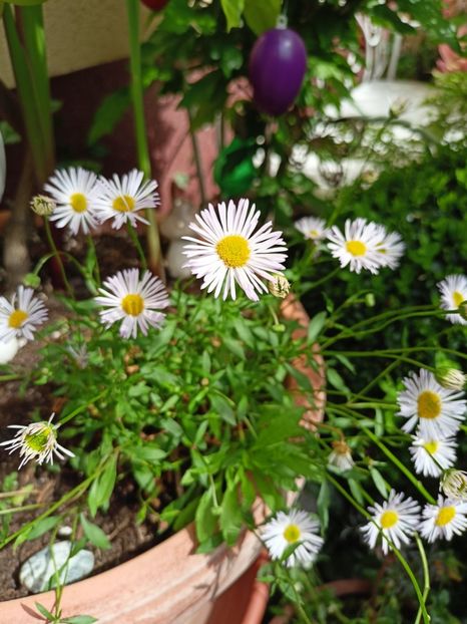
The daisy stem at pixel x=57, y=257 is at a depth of 0.37 metres.
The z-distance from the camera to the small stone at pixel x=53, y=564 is 0.35 metres.
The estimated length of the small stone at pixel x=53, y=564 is 0.03 metres.
